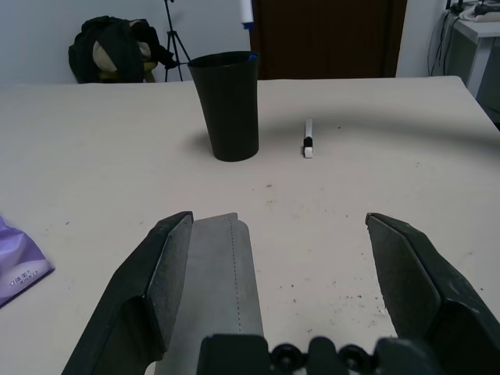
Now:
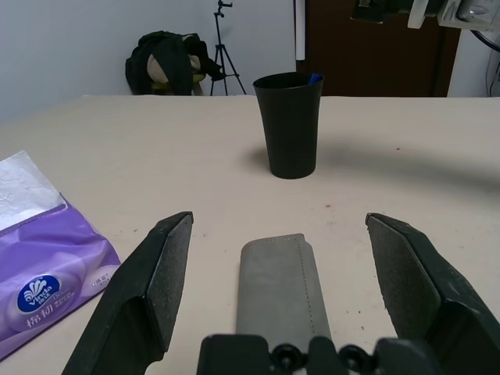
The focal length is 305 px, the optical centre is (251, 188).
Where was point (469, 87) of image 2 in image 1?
[415, 69]
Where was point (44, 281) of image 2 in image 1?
out of view
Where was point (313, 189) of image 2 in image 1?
[256, 170]
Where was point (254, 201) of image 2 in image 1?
[195, 185]
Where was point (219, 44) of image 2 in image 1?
[171, 30]
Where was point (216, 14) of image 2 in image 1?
out of view
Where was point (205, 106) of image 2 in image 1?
[151, 93]
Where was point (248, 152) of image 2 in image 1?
[192, 138]
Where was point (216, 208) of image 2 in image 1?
[156, 195]
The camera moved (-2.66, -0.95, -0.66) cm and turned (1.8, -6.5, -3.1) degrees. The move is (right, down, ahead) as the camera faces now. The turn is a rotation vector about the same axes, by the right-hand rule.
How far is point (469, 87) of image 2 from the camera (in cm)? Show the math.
Same point in image 1: (415, 69)
Lens distortion: small
With the camera's turn undone = (415, 69) rotated by (-1.8, 6.5, 3.1) degrees = (467, 82)
Parallax in y = 82 - 87 = -5 px, too small to triangulate
Depth by eye ≈ 175.5 cm
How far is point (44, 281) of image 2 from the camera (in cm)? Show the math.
Same point in image 1: out of view, so can't triangulate
Depth by eye ≈ 21.6 cm
